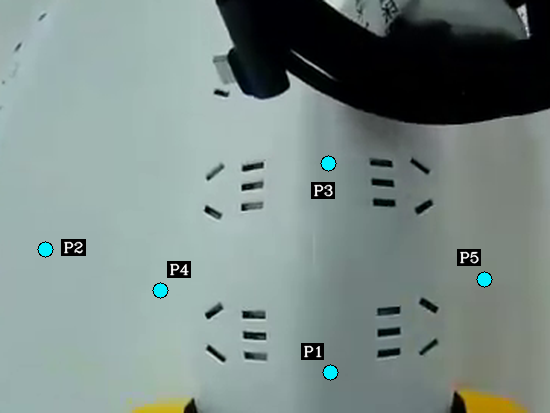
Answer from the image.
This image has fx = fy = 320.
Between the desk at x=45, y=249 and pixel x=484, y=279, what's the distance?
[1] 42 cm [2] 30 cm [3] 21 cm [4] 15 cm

3

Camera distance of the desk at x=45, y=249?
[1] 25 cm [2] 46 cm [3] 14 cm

3

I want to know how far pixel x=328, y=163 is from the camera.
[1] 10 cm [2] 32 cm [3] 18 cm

1

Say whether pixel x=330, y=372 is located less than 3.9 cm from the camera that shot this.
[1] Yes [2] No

2

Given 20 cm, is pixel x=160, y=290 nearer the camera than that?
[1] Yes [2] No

1

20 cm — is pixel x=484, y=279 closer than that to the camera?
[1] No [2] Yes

2

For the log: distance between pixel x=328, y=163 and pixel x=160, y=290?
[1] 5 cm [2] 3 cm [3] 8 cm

3

